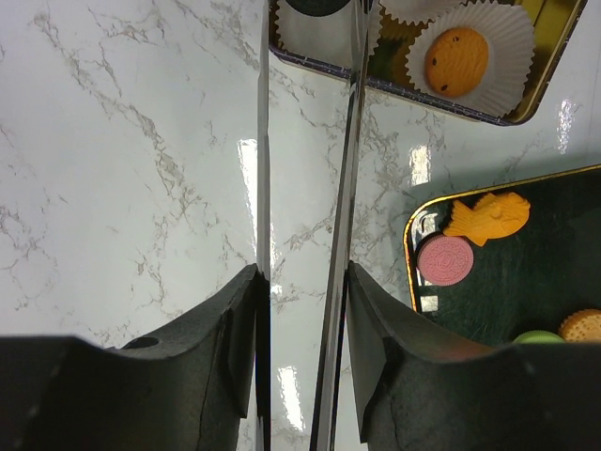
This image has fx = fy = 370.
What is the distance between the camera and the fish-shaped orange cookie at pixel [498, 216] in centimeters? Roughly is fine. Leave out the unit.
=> 27
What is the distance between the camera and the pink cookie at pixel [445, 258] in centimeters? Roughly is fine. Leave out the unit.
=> 30
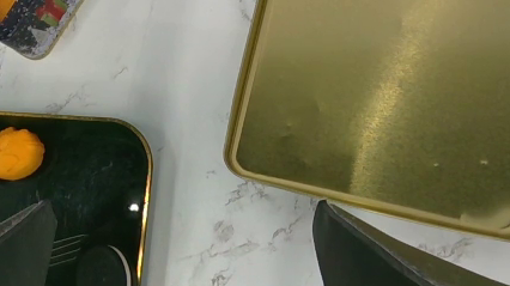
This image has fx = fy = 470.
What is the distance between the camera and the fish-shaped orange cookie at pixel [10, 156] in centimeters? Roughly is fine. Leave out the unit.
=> 31
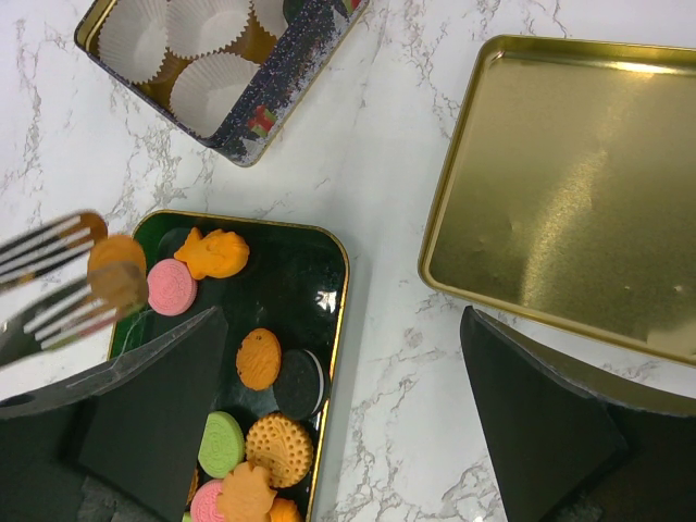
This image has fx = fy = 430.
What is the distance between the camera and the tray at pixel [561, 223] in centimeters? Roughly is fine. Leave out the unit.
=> 26
